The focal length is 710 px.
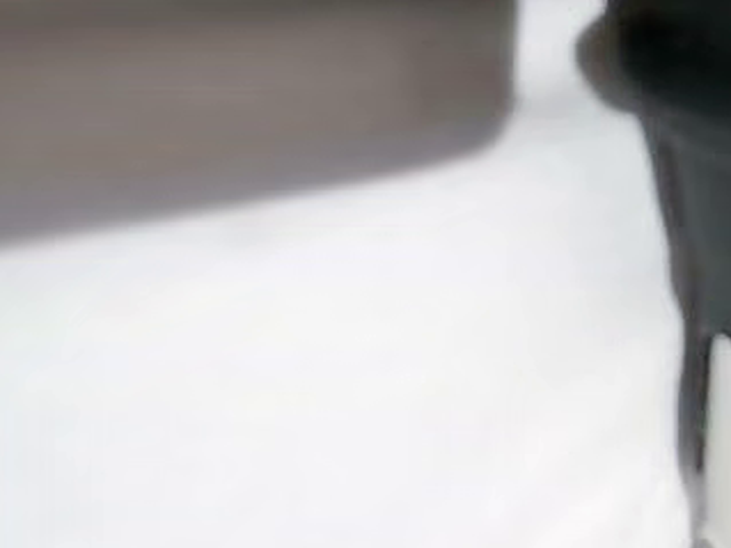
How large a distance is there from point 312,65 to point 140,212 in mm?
23

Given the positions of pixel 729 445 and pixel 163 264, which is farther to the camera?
pixel 729 445

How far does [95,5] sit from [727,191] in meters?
0.070

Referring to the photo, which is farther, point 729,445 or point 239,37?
point 729,445

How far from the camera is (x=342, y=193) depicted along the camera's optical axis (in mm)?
101

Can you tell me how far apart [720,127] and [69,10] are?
6.5 centimetres

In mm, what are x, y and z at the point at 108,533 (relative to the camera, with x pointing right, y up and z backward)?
(-27, -28, -81)

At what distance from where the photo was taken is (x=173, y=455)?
81mm

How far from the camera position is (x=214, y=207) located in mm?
75

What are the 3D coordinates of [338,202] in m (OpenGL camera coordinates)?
(-0.004, 0.010, -0.101)

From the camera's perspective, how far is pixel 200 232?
7.5 cm

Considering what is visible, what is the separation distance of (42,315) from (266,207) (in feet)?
0.078

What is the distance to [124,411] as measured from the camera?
7.7cm

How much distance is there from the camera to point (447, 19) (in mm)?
93

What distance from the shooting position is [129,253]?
7.3 centimetres

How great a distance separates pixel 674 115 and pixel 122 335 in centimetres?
6.4

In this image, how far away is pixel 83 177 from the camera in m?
0.070

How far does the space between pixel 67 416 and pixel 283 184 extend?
0.105ft

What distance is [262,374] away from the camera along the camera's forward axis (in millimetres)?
100

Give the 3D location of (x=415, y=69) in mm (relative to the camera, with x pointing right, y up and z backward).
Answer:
(7, 28, -98)
